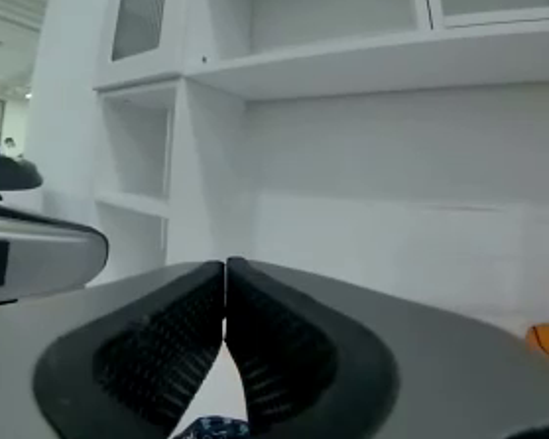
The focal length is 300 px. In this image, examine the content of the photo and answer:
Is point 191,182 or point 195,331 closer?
point 195,331

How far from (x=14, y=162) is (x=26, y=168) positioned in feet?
0.209

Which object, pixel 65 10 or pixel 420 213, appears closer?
pixel 420 213

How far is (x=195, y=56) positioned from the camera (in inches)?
19.28

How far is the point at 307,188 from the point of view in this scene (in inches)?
26.97

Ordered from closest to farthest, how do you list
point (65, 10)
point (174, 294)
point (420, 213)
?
point (174, 294), point (420, 213), point (65, 10)

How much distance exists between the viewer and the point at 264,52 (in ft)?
2.175

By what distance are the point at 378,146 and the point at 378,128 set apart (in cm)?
3.7

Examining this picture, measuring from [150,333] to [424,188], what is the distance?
0.604 meters

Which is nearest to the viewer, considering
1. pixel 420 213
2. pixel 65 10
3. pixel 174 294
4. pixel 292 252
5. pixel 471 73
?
pixel 174 294

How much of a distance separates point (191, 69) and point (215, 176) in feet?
0.746

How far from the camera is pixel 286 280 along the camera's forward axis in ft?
0.353

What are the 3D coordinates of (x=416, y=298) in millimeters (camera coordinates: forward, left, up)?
(612, -283, -169)

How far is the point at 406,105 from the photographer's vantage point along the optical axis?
56.4 cm

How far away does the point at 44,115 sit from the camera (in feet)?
4.167

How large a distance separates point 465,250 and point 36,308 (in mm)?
654

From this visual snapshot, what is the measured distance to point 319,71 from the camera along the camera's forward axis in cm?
44.8

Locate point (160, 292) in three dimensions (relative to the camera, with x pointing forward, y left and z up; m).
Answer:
(0.094, 0.035, -0.025)

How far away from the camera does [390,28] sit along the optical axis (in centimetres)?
53.4

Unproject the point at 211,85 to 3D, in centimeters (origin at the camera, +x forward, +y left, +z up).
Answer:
(54.2, 12.5, 26.4)

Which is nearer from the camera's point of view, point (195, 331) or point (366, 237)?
point (195, 331)

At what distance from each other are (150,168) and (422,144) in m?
0.675

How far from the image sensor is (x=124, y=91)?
0.546 metres
